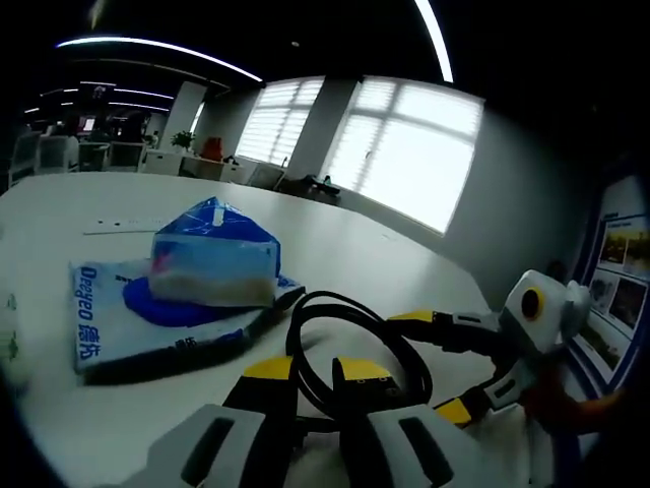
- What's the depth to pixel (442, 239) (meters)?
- approximately 1.88 m
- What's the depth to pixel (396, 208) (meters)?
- approximately 2.20 m
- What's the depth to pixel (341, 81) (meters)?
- approximately 2.42 m
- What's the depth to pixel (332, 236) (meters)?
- approximately 0.61 m
